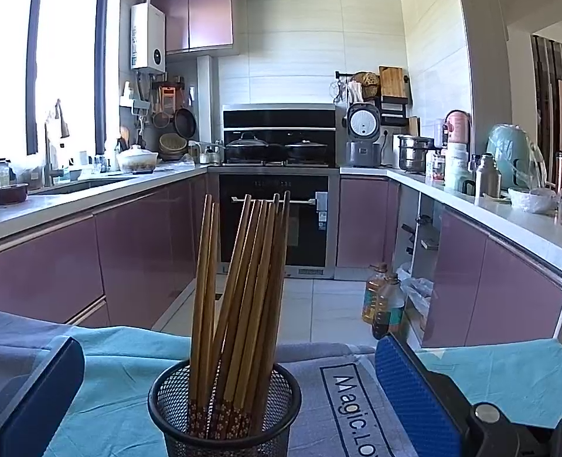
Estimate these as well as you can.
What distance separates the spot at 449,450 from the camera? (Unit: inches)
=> 2.6 inches
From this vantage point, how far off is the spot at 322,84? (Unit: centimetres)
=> 273.8 centimetres
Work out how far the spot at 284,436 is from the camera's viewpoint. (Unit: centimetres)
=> 17.7 centimetres
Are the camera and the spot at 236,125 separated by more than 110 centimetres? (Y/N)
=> Y
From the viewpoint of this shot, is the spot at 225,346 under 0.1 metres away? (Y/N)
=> N
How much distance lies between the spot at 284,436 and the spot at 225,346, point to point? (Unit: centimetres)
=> 7.2 centimetres
